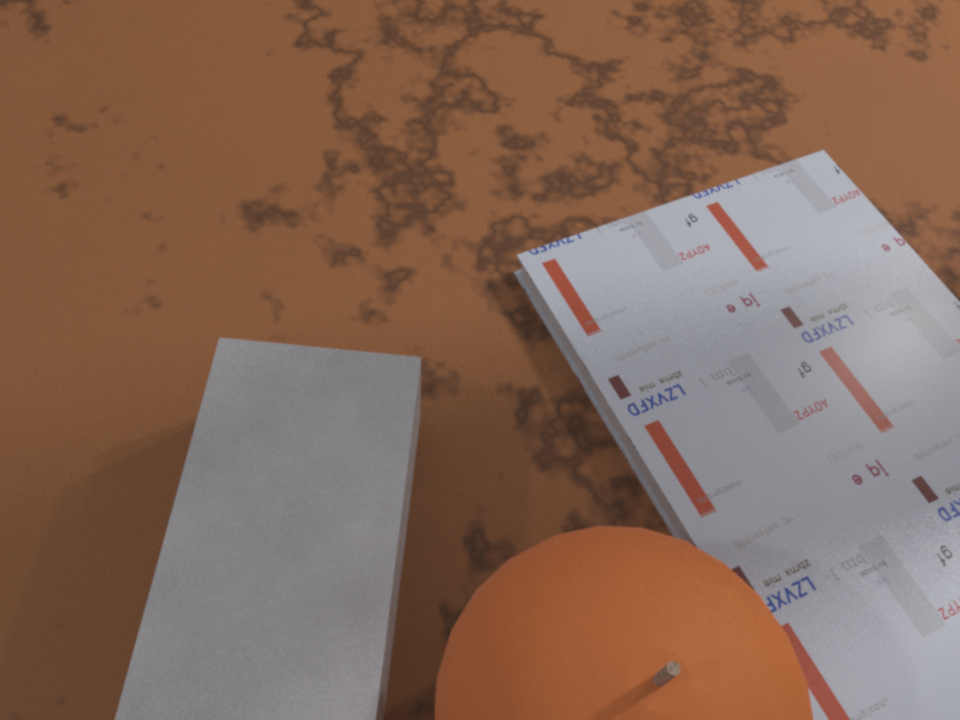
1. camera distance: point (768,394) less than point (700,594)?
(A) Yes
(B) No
(B)
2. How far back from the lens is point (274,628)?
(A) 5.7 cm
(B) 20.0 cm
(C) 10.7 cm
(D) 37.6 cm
(B)
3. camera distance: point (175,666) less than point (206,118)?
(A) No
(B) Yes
(B)
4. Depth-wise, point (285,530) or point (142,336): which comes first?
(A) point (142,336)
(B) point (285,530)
(B)
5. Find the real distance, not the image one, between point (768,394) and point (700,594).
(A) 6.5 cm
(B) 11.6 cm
(B)
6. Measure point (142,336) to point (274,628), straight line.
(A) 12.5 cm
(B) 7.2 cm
(A)
